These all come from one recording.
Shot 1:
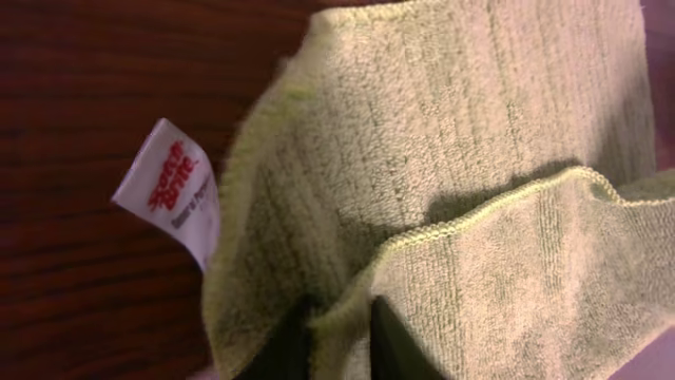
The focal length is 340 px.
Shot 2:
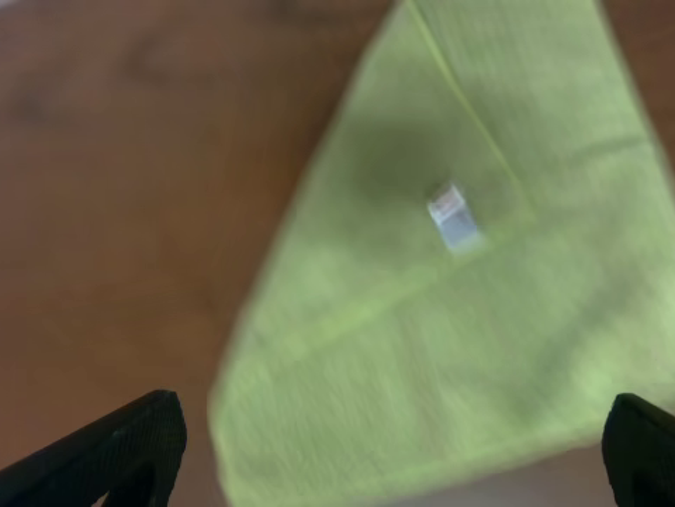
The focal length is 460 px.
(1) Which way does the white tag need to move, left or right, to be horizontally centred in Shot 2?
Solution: left
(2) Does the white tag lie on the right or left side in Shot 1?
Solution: left
